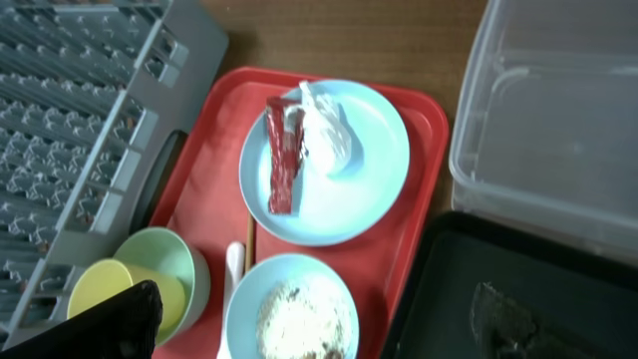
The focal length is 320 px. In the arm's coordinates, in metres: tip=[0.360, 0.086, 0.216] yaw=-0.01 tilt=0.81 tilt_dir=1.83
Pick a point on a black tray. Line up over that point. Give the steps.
Black tray: at (518, 289)
Going straight down, the gripper lands at: (382, 296)
Error right in the picture: about 0.114 m
Error up in the picture: about 0.005 m
Picture right, in the arm's axes = (cos(yaw), sin(yaw)) = (cos(-0.01), sin(-0.01)) = (1.000, -0.010)
Picture up, in the arm's axes = (-sin(yaw), cos(yaw)) = (0.010, 1.000)
Move = error right * picture right + error up * picture up = 0.114 * (1.000, -0.010) + 0.005 * (0.010, 1.000) = (0.114, 0.004) m
New position = tip + move = (0.360, 0.086) + (0.114, 0.004) = (0.474, 0.090) m
Length of the move = sqrt(0.114^2 + 0.004^2) = 0.114 m
Lined up before the move (within 0.02 m)? 0.114 >= 0.02, so no
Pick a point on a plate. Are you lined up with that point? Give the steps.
Plate: at (369, 189)
Going straight down, the gripper lands at: (382, 296)
Error right in the picture: about -0.006 m
Error up in the picture: about 0.101 m
Picture right, in the arm's axes = (cos(yaw), sin(yaw)) = (cos(-0.01), sin(-0.01)) = (1.000, -0.010)
Picture up, in the arm's axes = (-sin(yaw), cos(yaw)) = (0.010, 1.000)
Move = error right * picture right + error up * picture up = -0.006 * (1.000, -0.010) + 0.101 * (0.010, 1.000) = (-0.005, 0.101) m
New position = tip + move = (0.360, 0.086) + (-0.005, 0.101) = (0.355, 0.187) m
Length of the move = sqrt((-0.005)^2 + 0.101^2) = 0.101 m
Lined up (within 0.02 m)? 0.101 >= 0.02, so no
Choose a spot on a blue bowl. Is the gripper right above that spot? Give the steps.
Blue bowl: at (294, 309)
Going straight down, the gripper lands at: (382, 296)
Error right in the picture: about -0.082 m
Error up in the picture: about -0.013 m
Picture right, in the arm's axes = (cos(yaw), sin(yaw)) = (cos(-0.01), sin(-0.01)) = (1.000, -0.010)
Picture up, in the arm's axes = (-sin(yaw), cos(yaw)) = (0.010, 1.000)
Move = error right * picture right + error up * picture up = -0.082 * (1.000, -0.010) + (-0.013) * (0.010, 1.000) = (-0.082, -0.012) m
New position = tip + move = (0.360, 0.086) + (-0.082, -0.012) = (0.278, 0.074) m
Length of the move = sqrt((-0.082)^2 + (-0.012)^2) = 0.083 m
Lined up (within 0.02 m)? 0.083 >= 0.02, so no
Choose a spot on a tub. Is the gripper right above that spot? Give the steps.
Tub: at (558, 130)
Going straight down, the gripper lands at: (382, 296)
Error right in the picture: about 0.172 m
Error up in the picture: about 0.146 m
Picture right, in the arm's axes = (cos(yaw), sin(yaw)) = (cos(-0.01), sin(-0.01)) = (1.000, -0.010)
Picture up, in the arm's axes = (-sin(yaw), cos(yaw)) = (0.010, 1.000)
Move = error right * picture right + error up * picture up = 0.172 * (1.000, -0.010) + 0.146 * (0.010, 1.000) = (0.173, 0.144) m
New position = tip + move = (0.360, 0.086) + (0.173, 0.144) = (0.533, 0.230) m
Length of the move = sqrt(0.173^2 + 0.144^2) = 0.225 m
Lined up (within 0.02 m)? 0.225 >= 0.02, so no
